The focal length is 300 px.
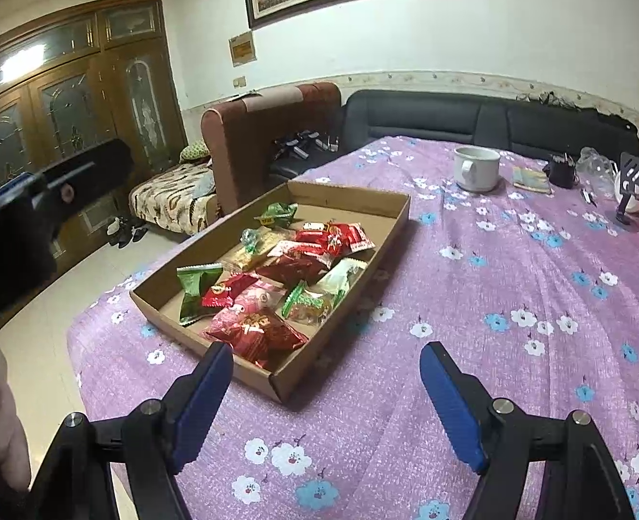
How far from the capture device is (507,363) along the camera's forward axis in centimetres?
19.0

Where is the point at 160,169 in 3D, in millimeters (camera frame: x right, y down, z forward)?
(-1764, -1003, 2860)

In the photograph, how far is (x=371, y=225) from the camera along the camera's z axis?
0.387 m

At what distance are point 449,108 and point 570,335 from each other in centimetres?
149.7

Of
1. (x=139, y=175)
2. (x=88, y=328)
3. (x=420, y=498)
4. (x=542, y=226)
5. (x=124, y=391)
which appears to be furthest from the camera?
(x=139, y=175)

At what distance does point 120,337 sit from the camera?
0.260m

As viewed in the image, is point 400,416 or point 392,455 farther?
point 400,416

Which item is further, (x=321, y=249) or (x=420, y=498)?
(x=321, y=249)

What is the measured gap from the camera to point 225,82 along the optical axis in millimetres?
2362

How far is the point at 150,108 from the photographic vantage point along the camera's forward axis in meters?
2.524

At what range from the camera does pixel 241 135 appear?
1.329 meters

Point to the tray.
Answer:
(353, 279)

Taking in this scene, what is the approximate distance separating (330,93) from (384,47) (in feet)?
1.593

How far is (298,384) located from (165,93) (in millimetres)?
3513

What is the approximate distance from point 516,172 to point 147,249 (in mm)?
2468

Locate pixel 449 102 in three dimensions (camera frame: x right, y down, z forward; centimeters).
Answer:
(68.8, -85.0, 132.2)

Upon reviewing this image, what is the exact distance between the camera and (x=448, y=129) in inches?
53.22

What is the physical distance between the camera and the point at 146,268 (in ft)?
1.205
